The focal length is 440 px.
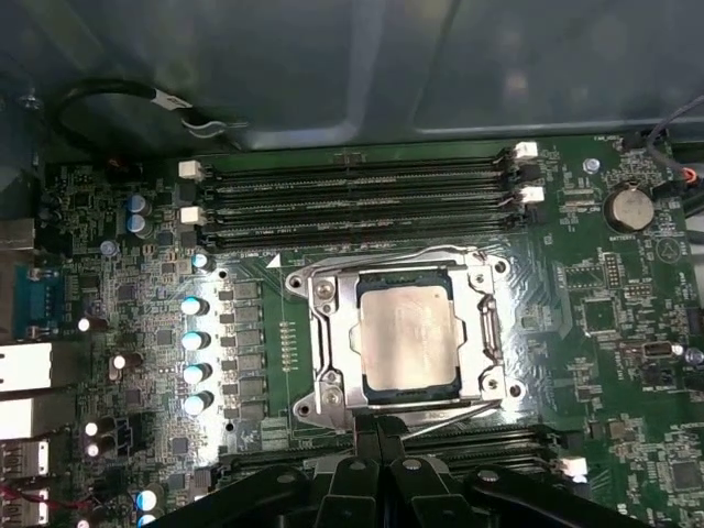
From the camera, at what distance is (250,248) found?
0.194 meters

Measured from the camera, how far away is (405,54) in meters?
0.144

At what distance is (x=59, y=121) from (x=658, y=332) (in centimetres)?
26.4

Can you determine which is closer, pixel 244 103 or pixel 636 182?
pixel 244 103

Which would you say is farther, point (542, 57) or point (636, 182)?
point (636, 182)

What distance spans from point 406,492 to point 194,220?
0.429ft

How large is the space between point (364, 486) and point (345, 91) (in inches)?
5.38

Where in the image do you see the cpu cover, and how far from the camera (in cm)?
(331, 342), 18.8 cm

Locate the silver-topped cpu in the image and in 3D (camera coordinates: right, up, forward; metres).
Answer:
[407, 340], at (0.025, -0.031, 0.187)

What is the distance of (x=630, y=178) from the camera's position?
212 millimetres

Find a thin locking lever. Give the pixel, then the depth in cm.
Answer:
(446, 421), 19.0 cm

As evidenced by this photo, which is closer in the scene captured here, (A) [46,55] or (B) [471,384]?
(A) [46,55]

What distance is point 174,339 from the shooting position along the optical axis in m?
0.190

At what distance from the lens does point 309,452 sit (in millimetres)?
185

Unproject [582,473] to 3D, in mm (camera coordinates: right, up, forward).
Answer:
(94, -82, 174)

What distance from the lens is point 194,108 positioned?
0.172 m

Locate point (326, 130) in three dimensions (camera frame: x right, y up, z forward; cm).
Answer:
(-1.1, 6.3, 19.8)

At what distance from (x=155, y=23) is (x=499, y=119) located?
0.469ft

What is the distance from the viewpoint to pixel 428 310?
0.622 feet

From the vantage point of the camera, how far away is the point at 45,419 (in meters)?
0.164
